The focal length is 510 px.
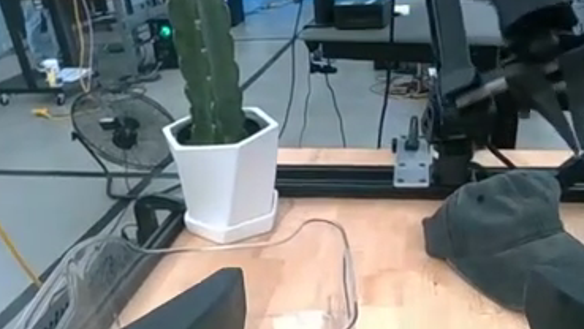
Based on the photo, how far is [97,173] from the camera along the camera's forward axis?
3.134m

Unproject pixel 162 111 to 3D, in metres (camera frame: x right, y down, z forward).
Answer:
(-0.654, -0.265, 2.687)

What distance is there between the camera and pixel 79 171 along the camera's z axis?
316.8 cm

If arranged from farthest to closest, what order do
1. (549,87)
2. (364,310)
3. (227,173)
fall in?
(227,173) → (364,310) → (549,87)

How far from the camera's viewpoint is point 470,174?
2.352 ft

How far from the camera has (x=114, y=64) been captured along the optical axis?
14.867 feet

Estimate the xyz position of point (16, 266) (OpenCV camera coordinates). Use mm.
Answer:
(-1203, 451, 2312)

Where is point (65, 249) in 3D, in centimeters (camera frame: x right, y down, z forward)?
(-102.6, 38.9, 239.4)

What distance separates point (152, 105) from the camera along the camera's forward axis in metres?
2.681

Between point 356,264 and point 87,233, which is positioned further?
point 87,233

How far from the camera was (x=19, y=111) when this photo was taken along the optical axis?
14.416 ft

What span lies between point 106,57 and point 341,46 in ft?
12.436

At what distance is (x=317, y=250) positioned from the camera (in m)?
0.635

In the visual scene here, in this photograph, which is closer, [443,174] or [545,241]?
[545,241]

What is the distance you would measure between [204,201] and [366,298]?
0.784 ft

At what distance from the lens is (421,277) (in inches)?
22.18

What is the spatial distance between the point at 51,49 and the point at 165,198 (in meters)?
4.227

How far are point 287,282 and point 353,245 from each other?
0.335ft

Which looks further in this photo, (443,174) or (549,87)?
(443,174)

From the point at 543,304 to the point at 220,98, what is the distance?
0.557 metres

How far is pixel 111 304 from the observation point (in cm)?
54.1

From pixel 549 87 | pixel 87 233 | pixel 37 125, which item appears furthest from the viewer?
pixel 37 125

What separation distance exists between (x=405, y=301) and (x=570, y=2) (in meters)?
0.321
